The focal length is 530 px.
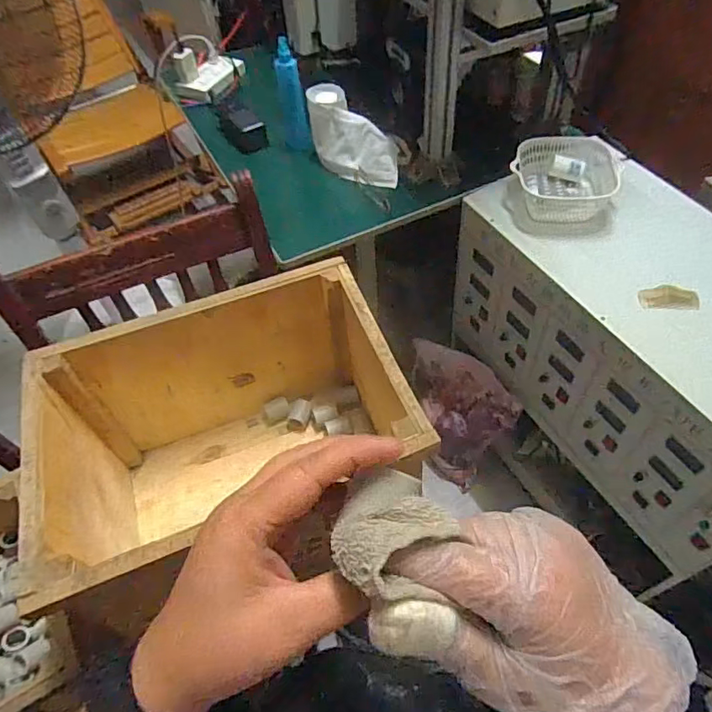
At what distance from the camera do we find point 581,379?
3.009ft

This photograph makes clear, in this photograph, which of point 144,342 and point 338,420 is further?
point 338,420

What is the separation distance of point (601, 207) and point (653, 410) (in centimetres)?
38.5

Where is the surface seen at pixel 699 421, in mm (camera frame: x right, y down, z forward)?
(477, 91, 707)

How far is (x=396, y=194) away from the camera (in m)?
1.039

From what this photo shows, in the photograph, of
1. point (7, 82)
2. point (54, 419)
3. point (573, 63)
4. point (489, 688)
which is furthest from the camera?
point (7, 82)

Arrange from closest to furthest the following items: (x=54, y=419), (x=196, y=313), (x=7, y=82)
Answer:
1. (x=54, y=419)
2. (x=196, y=313)
3. (x=7, y=82)

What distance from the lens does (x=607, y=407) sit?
0.885 m

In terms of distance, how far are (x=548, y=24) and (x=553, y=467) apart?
95.6 cm

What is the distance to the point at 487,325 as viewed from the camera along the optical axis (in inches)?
45.03

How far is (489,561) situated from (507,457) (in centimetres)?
124.4

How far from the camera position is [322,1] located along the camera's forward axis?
41.11 inches

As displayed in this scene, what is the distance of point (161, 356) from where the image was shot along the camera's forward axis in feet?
2.418

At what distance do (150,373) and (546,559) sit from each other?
0.647 meters

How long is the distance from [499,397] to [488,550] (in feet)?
3.462

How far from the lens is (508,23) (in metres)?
0.828

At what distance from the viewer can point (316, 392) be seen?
0.863m

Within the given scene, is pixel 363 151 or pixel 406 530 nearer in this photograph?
pixel 406 530

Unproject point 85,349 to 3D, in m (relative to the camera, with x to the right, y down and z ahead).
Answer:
(-0.329, -0.008, 0.671)

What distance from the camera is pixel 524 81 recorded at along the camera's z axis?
1.131 metres

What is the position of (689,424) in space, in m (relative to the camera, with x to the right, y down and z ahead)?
(0.475, 0.097, 0.726)

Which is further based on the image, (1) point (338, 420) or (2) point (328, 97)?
(2) point (328, 97)

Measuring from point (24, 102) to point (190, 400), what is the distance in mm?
881
